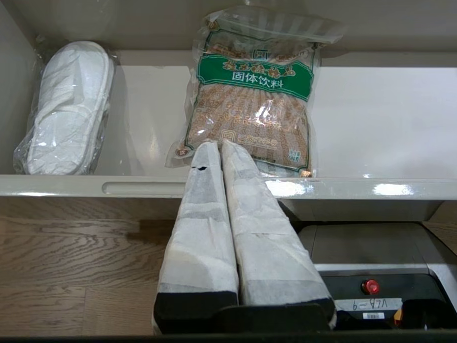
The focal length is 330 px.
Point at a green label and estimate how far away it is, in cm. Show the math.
Pixel: (271, 77)
Edge pixels: (198, 64), (311, 83)
Apparent size = √((311 − 198)² + (83 − 64)²) = 115 px
True size ≈ 18.9 cm
Depth = focal length × true size ÷ apparent size = 330 × 18.9 ÷ 115 = 54.2 cm
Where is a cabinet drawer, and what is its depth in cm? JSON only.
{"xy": [404, 88], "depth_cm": 57.5}
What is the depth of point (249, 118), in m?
0.508
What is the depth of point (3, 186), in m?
0.323
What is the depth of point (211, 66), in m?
0.545
